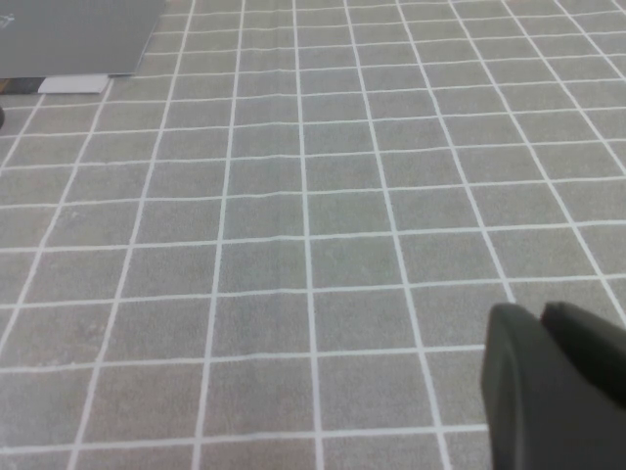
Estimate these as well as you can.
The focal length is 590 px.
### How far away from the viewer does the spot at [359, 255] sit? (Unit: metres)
0.326

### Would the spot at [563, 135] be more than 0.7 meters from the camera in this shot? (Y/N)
N

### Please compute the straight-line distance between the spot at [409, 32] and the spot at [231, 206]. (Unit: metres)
0.270

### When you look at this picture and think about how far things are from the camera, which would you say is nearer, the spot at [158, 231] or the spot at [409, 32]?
spot at [158, 231]

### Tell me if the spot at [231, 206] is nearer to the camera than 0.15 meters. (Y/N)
N

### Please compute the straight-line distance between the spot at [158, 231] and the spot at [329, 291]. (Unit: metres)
0.112

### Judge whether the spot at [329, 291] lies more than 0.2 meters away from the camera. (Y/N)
Y

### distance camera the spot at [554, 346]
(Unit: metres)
0.095

